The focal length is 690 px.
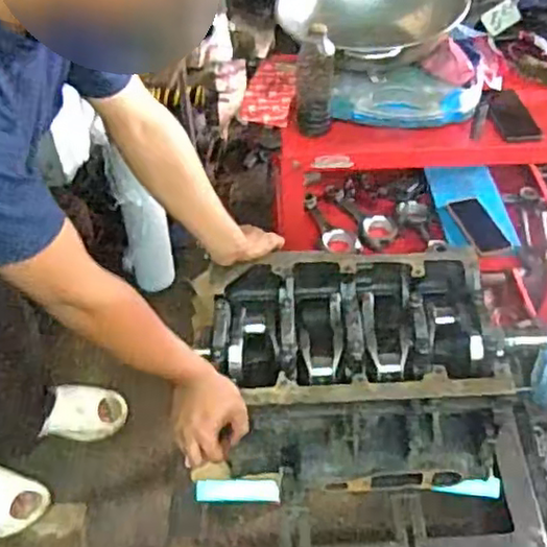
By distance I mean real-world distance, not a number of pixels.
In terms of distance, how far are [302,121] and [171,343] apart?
1.584 feet

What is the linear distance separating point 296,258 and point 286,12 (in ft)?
1.589

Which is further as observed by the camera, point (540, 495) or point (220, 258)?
point (540, 495)

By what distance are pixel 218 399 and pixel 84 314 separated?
23.6 cm

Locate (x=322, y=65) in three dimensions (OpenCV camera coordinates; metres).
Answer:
(0.081, -0.349, 1.130)

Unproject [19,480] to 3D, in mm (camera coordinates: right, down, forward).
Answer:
(-543, 439, 1596)

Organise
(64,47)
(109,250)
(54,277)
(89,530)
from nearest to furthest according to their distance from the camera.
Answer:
(54,277)
(64,47)
(89,530)
(109,250)

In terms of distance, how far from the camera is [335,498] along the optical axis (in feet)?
3.920

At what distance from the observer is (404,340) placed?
105.8 cm

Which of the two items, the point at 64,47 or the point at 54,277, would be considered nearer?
the point at 54,277

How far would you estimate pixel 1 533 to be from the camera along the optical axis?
1.544m

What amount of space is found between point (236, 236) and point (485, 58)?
2.021ft

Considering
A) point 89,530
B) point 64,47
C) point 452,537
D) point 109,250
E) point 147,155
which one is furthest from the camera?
point 109,250

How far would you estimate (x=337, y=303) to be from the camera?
1.093 metres

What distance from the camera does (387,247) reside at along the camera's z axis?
1.537 m

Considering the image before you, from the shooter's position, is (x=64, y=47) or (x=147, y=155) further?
(x=147, y=155)

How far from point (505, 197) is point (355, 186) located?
1.192 feet

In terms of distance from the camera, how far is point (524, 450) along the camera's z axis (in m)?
1.274

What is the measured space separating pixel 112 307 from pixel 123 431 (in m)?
0.961

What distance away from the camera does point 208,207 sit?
1081 millimetres

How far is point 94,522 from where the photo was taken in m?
1.607

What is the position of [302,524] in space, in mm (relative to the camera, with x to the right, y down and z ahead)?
(51, 417, 1214)

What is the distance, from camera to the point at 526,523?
3.927 feet
